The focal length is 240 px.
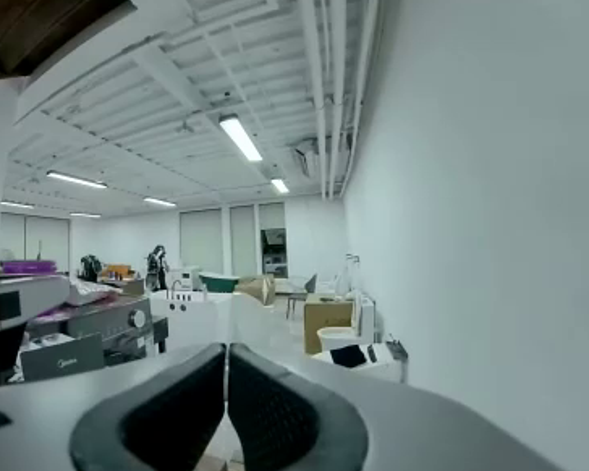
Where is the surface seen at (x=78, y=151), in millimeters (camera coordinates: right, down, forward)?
(-3014, -1229, 2475)

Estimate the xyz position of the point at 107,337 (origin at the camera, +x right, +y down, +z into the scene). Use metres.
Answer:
(-0.564, 0.334, 0.584)

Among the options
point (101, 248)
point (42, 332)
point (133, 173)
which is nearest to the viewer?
point (42, 332)

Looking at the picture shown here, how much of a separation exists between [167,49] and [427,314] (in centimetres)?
253.0

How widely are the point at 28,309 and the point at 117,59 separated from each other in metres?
1.852

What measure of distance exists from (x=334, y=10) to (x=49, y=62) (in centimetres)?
193.8

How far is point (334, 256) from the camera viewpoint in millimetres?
5131

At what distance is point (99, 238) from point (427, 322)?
6041 millimetres

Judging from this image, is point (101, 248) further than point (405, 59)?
Yes

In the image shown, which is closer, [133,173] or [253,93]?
[253,93]

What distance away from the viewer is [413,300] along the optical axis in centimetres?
158.5

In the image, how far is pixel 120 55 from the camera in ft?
3.586

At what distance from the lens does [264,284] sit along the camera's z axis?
5.333 metres

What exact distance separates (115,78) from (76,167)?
2.459 metres

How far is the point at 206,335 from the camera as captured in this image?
307.8cm

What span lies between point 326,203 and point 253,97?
3.238 metres

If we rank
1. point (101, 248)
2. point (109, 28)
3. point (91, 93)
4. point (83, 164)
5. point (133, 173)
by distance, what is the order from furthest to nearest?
point (101, 248) → point (133, 173) → point (83, 164) → point (91, 93) → point (109, 28)

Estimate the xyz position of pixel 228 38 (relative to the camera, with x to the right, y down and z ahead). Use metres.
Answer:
(-0.405, -1.462, 1.446)

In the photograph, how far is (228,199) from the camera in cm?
515.0

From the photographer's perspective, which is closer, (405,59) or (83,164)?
(405,59)

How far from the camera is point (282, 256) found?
17.209 feet

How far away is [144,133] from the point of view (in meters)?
2.486

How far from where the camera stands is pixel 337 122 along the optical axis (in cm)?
226.8
